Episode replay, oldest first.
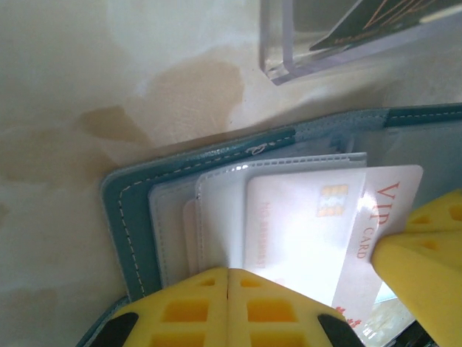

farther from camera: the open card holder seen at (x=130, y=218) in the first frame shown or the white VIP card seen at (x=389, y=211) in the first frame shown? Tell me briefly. It's the white VIP card.
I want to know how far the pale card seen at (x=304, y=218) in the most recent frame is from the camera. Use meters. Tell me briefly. 0.091 meters from the camera.
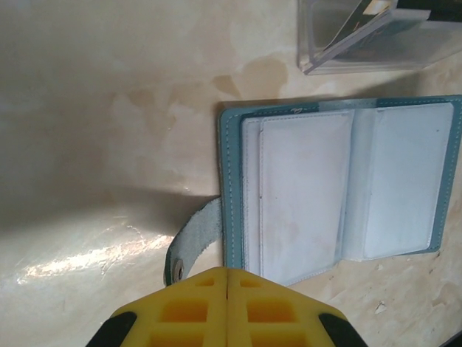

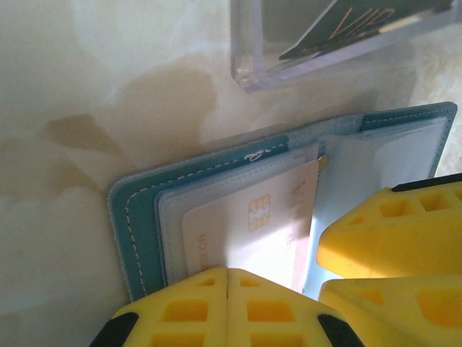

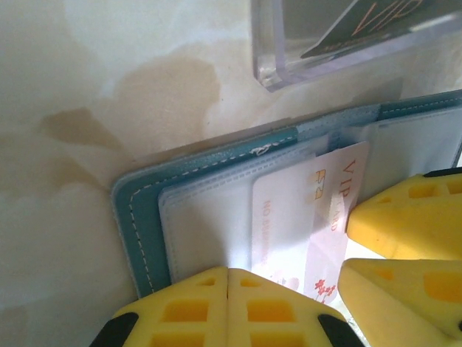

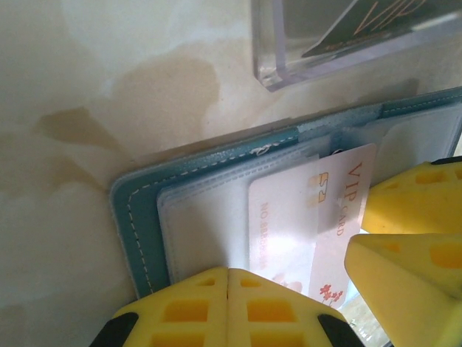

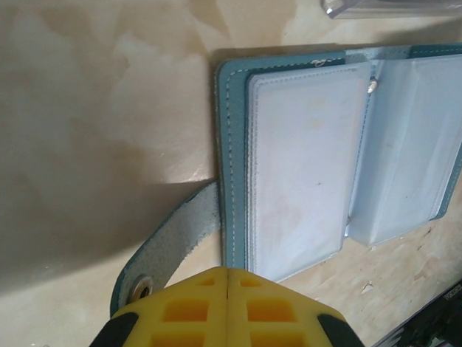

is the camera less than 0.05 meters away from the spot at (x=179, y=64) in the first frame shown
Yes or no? No.
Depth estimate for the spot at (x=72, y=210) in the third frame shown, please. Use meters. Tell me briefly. About 0.064 meters.
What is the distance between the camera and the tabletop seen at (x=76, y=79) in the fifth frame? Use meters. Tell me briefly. Looks like 0.055 meters.
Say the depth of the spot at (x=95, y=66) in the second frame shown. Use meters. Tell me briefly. It's roughly 0.102 meters from the lens.
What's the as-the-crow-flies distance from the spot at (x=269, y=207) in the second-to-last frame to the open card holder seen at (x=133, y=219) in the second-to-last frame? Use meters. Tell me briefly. Best guess: 0.041 meters.
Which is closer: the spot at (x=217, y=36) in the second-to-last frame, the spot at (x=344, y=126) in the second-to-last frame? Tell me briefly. The spot at (x=217, y=36) in the second-to-last frame is closest.
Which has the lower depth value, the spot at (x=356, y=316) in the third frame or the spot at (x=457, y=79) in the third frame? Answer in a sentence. Pretty sure it's the spot at (x=356, y=316) in the third frame.
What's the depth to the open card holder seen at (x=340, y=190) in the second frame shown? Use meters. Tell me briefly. Close to 0.166 meters.
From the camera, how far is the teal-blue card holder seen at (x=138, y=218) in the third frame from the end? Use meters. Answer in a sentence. The camera is 0.069 meters from the teal-blue card holder seen at (x=138, y=218) in the third frame from the end.
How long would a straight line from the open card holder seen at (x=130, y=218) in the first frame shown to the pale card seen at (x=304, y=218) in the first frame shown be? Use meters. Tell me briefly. It's about 0.052 meters.
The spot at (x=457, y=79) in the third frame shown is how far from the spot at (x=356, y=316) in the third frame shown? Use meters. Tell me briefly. Roughly 0.180 meters.
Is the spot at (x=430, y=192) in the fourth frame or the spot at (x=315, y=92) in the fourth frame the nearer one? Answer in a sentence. Pretty sure it's the spot at (x=315, y=92) in the fourth frame.
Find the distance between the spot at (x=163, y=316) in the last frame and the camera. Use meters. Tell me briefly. Close to 0.066 meters.
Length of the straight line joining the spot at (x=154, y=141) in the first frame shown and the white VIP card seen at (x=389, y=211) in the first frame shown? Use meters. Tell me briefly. I get 0.076 meters.
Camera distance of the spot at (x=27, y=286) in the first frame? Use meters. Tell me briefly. Roughly 0.067 meters from the viewpoint.
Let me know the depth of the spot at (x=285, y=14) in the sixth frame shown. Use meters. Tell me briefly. It's about 0.097 meters away.
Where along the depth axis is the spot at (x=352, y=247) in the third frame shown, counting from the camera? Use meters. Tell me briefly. It's about 0.102 meters away.
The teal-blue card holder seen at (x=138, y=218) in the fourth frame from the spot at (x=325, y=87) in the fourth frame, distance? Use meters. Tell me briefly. It comes to 0.071 meters.
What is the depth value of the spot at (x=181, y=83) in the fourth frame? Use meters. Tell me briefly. Its depth is about 0.067 meters.
